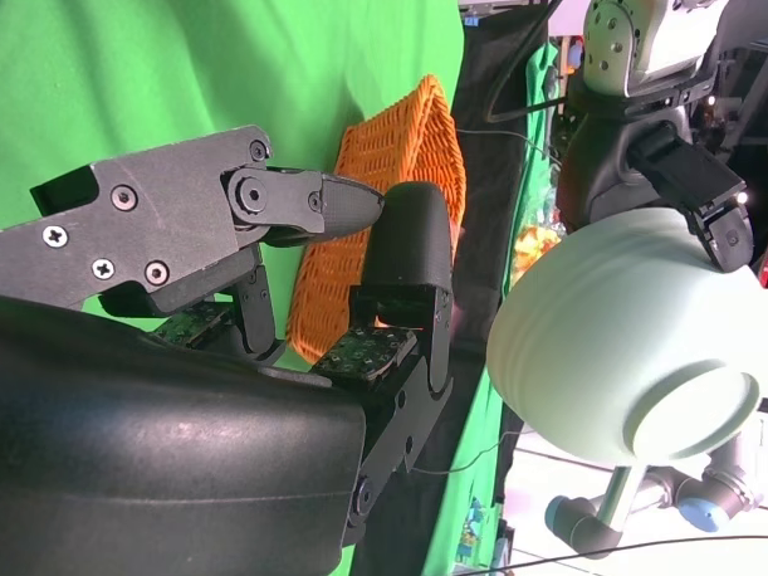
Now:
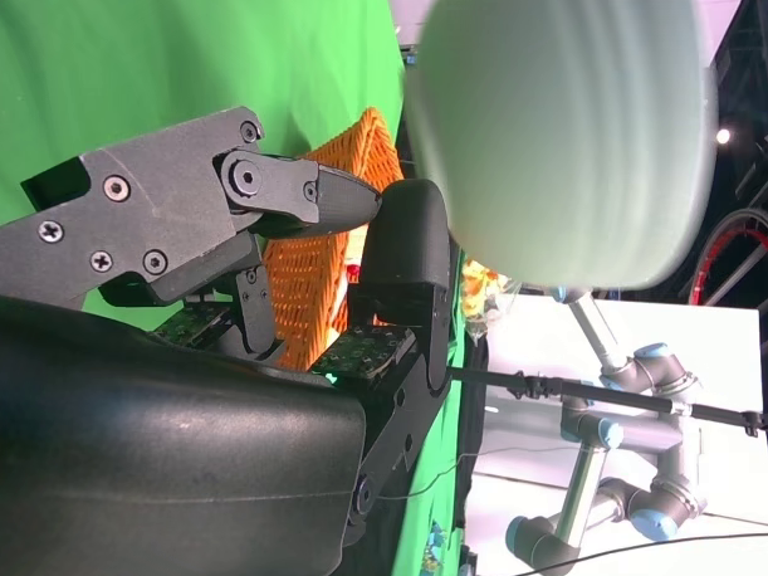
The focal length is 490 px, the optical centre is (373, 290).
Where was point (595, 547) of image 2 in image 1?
[639, 534]
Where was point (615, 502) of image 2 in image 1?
[662, 488]
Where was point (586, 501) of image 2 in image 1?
[631, 486]
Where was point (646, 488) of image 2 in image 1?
[697, 477]
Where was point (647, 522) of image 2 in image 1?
[697, 511]
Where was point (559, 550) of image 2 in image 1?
[601, 532]
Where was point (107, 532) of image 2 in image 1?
on the gripper
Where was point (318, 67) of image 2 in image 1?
[374, 31]
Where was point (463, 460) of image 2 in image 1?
[505, 439]
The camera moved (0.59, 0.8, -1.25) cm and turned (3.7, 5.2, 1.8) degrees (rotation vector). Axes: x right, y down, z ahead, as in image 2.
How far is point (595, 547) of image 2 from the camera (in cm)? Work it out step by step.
Same point in image 1: (639, 534)
Lens distortion: small
Corrected for the turn = (639, 534) rotated by (-3.7, -5.2, -1.8) degrees = (600, 555)
Shift in y = 555 − 547 = 8 px, too small to triangulate
Depth ≈ 154.3 cm
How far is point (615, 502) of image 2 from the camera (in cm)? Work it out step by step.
Same point in image 1: (662, 488)
Lens distortion: small
Corrected for the turn = (662, 488) rotated by (-3.7, -5.2, -1.8) degrees = (618, 507)
Shift in y = 507 − 502 = 5 px, too small to triangulate
Depth ≈ 144.7 cm
